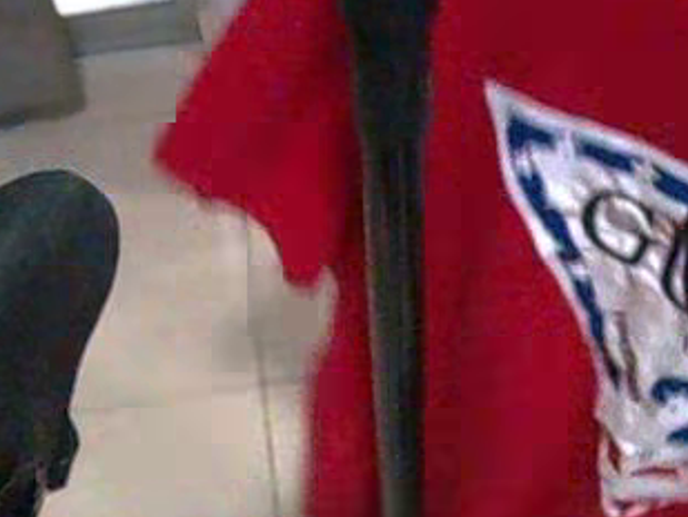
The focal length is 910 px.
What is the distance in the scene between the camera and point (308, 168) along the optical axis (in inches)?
16.42

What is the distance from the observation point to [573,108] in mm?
329

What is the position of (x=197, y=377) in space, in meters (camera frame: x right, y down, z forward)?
(-0.165, 0.132, 1.036)

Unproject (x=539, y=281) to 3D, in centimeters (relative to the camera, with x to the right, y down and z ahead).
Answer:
(8.3, 0.9, 39.1)

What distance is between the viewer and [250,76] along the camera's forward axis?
0.385 m

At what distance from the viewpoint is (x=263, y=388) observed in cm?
102.5

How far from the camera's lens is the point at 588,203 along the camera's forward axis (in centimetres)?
35.3

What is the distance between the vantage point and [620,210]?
0.348 metres

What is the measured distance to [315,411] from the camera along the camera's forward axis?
0.546 m

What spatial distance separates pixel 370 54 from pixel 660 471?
0.265m

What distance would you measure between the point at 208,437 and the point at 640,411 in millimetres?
652

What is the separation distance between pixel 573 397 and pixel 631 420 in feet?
0.088

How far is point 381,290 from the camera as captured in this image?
358 mm

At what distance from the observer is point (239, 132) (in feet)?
1.329

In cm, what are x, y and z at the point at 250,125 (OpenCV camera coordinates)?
(-4.2, -5.9, 40.2)
